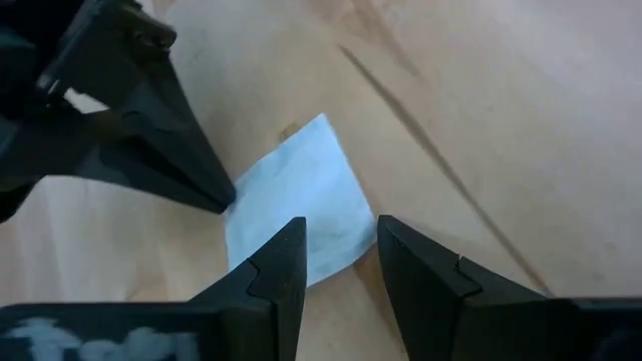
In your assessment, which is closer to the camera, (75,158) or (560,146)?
(560,146)

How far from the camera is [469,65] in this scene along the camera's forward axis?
0.10 meters

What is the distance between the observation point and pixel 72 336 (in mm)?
36

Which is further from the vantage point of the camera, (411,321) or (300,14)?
(300,14)

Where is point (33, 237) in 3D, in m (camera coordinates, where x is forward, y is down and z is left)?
(0.219, 0.039, 0.193)

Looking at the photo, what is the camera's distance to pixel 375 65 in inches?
4.59

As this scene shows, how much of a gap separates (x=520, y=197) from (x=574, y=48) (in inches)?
1.69

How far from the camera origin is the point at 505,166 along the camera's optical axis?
0.301 feet

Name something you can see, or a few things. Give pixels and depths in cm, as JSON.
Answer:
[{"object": "packet", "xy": [336, 236], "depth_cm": 11.3}]

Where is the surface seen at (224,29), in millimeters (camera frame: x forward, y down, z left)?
(159, -73, 46)

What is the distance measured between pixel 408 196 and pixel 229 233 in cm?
7.6

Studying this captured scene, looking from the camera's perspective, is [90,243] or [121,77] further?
[90,243]

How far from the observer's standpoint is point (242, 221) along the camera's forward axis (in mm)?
135

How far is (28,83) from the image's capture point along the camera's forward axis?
0.10 metres

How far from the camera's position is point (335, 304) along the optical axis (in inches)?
4.31

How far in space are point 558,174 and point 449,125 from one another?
0.103ft

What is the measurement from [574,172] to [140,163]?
0.447ft

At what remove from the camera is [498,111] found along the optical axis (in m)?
0.10
